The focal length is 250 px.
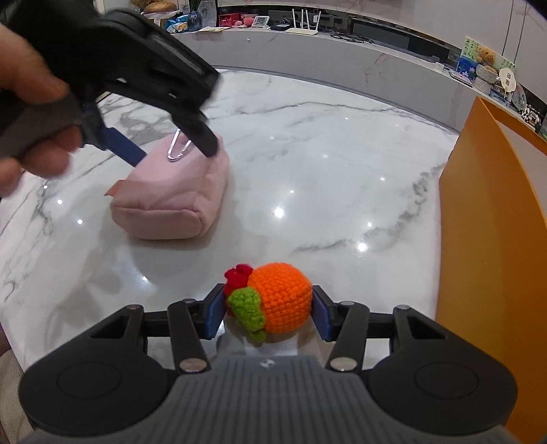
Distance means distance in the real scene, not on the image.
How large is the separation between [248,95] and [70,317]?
0.38m

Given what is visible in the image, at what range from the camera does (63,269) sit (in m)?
0.17

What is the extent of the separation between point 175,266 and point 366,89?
155.7 cm

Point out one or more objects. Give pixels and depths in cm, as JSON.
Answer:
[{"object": "pouch", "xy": [170, 201], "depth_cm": 16.4}, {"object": "crocheted orange toy", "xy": [283, 301], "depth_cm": 11.7}, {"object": "grey counter", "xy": [342, 58], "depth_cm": 121.2}, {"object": "tall orange box", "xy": [485, 239], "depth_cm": 11.8}]

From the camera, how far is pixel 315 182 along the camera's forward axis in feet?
0.78

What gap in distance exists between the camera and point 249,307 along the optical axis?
0.380ft

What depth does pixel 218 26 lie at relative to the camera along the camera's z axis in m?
1.51

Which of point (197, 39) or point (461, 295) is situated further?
point (197, 39)

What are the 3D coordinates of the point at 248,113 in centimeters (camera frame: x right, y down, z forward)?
(-2.8, -16.0, 32.3)

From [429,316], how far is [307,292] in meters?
0.11

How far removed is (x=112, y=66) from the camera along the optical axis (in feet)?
0.30

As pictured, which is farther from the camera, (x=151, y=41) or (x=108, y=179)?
(x=108, y=179)

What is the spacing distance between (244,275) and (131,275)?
10.3 centimetres

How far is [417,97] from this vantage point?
3.765ft

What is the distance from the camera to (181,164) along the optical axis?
0.19 metres

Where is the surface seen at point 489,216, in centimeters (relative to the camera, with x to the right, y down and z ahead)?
(14.1, -0.9, 11.9)

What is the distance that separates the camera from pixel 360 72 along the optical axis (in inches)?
48.27

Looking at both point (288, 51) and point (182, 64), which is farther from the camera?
point (288, 51)
